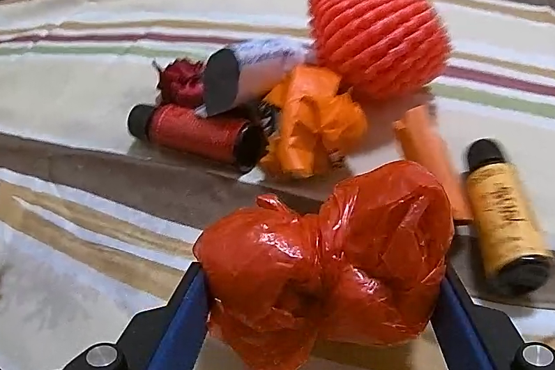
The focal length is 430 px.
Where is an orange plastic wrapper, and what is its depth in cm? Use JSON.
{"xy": [353, 273], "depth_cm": 10.5}
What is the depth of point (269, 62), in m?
0.194
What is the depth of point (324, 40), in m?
0.201
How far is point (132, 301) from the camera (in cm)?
15.2
